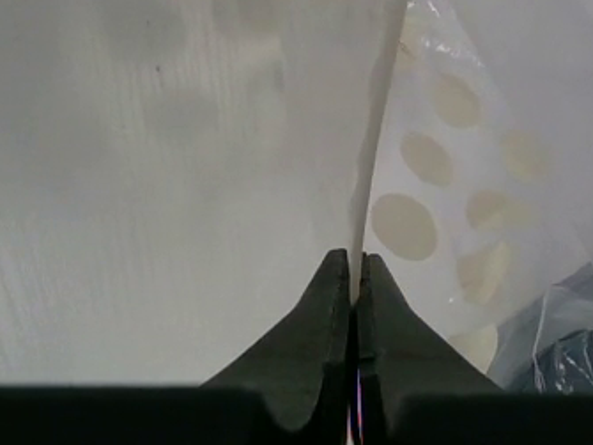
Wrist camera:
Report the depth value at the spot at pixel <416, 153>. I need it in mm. 349 mm
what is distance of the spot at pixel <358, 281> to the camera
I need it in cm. 12.7 cm
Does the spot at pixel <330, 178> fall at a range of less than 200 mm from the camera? No
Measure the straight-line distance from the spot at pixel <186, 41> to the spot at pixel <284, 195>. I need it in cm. 8.2 cm
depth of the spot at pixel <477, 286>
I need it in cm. 41.7 cm
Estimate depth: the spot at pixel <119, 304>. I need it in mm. 267 mm
